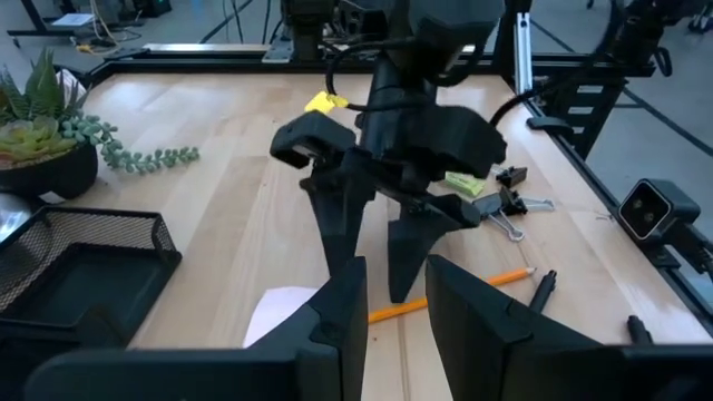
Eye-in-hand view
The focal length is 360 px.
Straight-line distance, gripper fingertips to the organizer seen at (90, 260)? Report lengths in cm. 31.9 cm in a straight line.
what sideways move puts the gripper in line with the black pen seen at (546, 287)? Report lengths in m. 0.140 m to the right.
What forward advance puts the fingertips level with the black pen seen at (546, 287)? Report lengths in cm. Estimated 15.2 cm.
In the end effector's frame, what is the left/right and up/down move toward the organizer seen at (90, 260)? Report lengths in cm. To line the gripper up with the organizer seen at (90, 260) in its own frame, it should move 24.6 cm to the left and 9.7 cm down.
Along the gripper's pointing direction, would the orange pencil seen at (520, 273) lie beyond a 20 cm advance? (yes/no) No
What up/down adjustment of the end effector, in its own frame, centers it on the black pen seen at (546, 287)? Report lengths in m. The TCP, moving up or down in gripper coordinates to center on the black pen seen at (546, 287), needs to go 0.107 m down.
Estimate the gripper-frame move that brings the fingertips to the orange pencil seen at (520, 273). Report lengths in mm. Move the gripper 126 mm to the right, 103 mm down and 169 mm forward.
